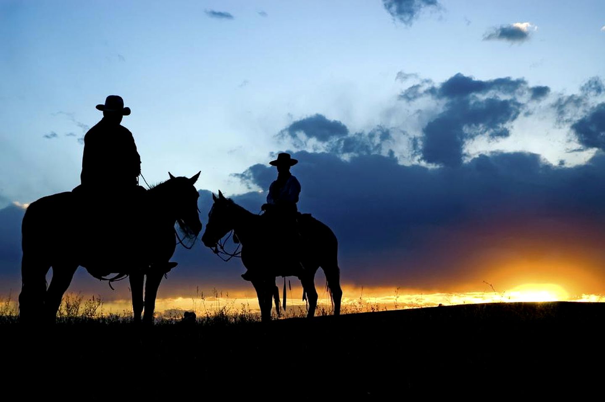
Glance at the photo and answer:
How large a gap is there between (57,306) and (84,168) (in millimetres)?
2524

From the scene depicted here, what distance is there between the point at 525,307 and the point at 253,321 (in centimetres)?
674

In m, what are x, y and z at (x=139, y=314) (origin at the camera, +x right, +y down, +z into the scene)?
(-3.03, 2.11, 11.16)

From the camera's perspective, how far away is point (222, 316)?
15031mm

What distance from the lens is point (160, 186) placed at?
11523 mm

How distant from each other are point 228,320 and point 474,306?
6477 millimetres

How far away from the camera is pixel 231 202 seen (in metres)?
14.2

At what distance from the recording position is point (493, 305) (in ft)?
51.1

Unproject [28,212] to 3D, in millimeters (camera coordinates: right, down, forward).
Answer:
(-4878, 198, 10711)

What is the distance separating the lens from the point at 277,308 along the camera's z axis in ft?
49.5

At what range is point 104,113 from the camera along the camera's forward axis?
11.3 m

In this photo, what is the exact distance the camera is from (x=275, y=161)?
49.5 feet

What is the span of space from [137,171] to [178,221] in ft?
4.02

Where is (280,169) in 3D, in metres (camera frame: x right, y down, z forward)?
(-0.54, -0.78, 14.94)

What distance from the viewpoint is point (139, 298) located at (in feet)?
36.6

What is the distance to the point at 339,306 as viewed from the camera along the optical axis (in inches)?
674

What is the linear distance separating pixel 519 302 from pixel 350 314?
4.69 meters
